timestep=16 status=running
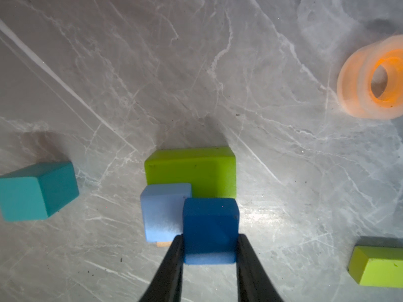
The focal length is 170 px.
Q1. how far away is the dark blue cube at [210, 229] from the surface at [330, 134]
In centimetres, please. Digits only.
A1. 12.5

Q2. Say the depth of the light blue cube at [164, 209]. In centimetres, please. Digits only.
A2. 10.3

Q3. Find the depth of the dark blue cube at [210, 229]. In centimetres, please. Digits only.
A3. 8.9

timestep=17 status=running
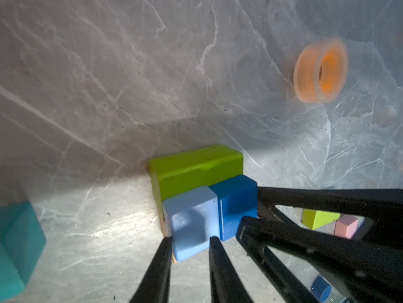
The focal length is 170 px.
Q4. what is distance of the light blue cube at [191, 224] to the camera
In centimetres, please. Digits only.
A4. 9.4

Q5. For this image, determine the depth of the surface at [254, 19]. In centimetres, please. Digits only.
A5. 13.4

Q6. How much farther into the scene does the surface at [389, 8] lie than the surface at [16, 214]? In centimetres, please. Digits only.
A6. 13.3

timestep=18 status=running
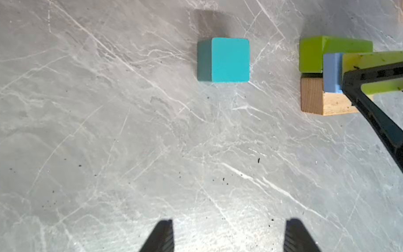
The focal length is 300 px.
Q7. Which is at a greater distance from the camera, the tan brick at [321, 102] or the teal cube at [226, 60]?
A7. tan brick

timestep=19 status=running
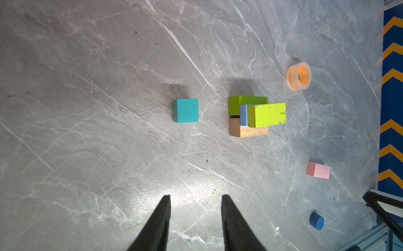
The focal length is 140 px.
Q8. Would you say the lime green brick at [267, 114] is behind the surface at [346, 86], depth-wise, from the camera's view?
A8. no

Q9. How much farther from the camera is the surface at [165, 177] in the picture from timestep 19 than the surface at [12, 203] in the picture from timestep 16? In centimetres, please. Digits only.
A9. 9.1

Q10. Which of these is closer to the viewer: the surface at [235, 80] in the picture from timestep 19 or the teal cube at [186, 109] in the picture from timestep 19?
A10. teal cube at [186, 109] in the picture from timestep 19

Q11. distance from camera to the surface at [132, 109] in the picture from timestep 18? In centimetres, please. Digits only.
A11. 21.7

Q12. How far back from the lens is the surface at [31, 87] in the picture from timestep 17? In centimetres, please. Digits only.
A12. 8.3

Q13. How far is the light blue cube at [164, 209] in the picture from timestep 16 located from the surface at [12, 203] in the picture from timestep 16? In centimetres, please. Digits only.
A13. 10.4

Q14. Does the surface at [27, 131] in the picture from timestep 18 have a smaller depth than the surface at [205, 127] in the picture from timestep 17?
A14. no

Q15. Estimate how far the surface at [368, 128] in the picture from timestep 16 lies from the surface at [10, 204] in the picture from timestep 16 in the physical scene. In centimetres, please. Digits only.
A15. 27.2

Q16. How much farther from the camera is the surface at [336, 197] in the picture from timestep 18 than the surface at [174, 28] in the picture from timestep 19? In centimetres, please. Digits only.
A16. 8.5

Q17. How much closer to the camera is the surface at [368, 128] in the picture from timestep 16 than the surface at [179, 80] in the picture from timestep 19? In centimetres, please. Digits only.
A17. 8.0

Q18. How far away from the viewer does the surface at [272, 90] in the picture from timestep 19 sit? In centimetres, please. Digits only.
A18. 28.3

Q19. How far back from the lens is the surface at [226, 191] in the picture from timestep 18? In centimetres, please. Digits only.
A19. 25.2

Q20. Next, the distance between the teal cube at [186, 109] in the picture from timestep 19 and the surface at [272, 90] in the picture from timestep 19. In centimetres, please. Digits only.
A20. 19.6

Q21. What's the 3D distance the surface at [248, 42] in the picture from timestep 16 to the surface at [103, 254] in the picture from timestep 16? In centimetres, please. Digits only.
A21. 21.2

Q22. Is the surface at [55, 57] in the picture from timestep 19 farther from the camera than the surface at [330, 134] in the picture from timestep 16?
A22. yes

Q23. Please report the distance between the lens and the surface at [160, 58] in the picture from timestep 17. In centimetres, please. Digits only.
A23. 10.9

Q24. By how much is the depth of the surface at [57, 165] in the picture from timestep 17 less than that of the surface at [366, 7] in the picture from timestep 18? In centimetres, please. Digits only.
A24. 18.3

